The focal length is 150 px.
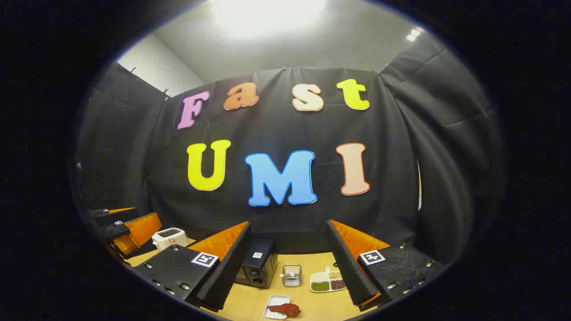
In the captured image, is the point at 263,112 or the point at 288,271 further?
the point at 263,112

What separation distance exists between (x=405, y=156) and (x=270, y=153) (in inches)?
30.25

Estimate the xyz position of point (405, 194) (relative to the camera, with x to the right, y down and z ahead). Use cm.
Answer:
(66.1, 19.5, 57.5)

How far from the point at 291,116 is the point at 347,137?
32.3 cm

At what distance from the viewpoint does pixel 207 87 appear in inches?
30.96

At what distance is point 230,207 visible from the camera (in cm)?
69.2

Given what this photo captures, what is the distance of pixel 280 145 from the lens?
718mm

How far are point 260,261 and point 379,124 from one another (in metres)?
0.94

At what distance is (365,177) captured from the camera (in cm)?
65.2

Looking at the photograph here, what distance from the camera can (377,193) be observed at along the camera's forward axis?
62.8 centimetres

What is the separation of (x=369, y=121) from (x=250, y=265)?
0.94m

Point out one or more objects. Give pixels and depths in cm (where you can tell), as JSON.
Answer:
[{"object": "small white tray", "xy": [270, 314]}, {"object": "oven", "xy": [258, 266], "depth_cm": 33.5}, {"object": "white toaster", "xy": [170, 238]}, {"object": "small wire basket", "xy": [291, 275]}]

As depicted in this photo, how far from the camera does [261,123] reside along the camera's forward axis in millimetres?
744

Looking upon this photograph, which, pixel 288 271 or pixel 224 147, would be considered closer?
pixel 288 271

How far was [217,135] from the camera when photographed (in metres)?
0.75

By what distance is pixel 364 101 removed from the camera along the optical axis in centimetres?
70.9

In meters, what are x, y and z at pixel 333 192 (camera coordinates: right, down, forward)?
(0.230, 0.159, 0.663)
